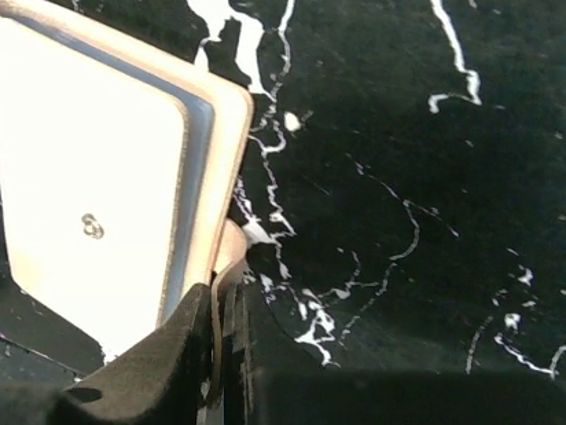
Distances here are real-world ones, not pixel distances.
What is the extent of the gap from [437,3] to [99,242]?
114 mm

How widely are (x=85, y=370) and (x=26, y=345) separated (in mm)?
40

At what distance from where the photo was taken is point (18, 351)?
276mm

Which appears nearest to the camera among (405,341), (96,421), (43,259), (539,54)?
(96,421)

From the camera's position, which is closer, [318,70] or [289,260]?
[318,70]

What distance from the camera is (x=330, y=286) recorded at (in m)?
0.16

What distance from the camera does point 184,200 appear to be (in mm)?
145

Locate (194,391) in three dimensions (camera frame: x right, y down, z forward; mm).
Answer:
(-16, 32, 95)

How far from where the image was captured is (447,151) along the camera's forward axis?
122 mm

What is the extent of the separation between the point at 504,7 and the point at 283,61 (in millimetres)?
48

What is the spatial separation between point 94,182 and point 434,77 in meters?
0.10

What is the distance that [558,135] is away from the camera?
4.35 inches

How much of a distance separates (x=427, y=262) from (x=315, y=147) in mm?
40

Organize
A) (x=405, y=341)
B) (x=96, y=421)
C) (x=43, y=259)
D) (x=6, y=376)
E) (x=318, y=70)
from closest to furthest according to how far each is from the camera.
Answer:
(x=96, y=421)
(x=318, y=70)
(x=405, y=341)
(x=43, y=259)
(x=6, y=376)

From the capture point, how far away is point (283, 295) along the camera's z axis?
16.5cm

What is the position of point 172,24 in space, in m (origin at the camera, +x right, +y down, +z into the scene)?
(-0.028, -0.047, 0.136)

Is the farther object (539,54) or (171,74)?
(171,74)

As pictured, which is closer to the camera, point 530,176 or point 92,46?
point 530,176

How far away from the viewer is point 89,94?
138 millimetres

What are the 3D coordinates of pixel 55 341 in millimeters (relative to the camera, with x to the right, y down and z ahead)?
(-108, 61, 247)

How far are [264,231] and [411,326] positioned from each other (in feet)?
0.16

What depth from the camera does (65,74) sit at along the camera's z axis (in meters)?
0.14

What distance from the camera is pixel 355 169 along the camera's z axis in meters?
0.13
